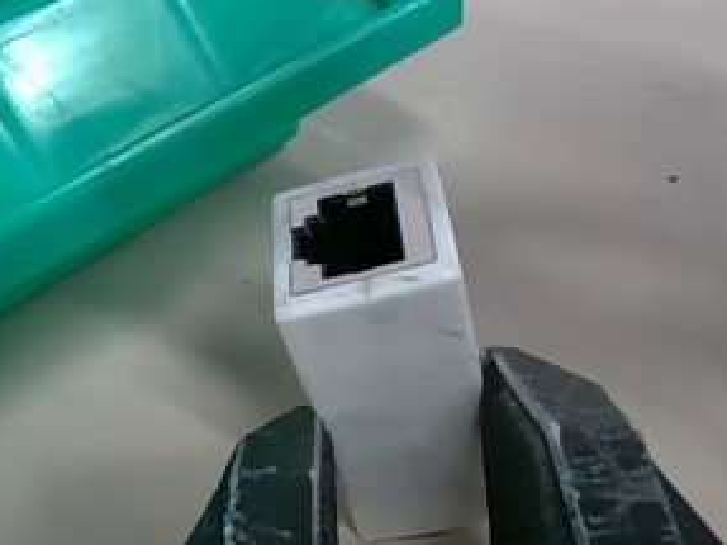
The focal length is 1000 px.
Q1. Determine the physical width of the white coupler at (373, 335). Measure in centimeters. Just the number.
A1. 1.6

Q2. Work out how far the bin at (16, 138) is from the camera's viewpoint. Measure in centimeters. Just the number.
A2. 11.6

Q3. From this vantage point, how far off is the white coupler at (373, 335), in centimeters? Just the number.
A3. 9.0

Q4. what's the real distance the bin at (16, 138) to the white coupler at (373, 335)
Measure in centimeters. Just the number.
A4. 5.3

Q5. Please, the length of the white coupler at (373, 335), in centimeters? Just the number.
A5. 3.8

